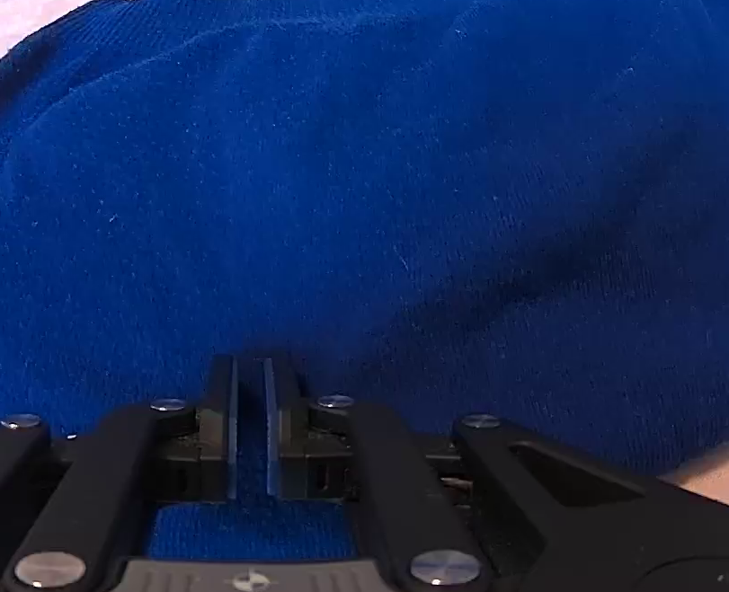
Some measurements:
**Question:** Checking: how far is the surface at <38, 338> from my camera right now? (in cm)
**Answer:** 16.3

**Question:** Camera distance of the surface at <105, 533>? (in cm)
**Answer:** 6.5

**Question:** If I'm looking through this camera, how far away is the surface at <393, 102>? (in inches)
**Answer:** 8.4

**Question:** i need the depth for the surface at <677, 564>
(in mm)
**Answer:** 62

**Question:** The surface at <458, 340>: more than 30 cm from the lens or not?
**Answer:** No.

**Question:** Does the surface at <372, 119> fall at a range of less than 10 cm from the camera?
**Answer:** No.

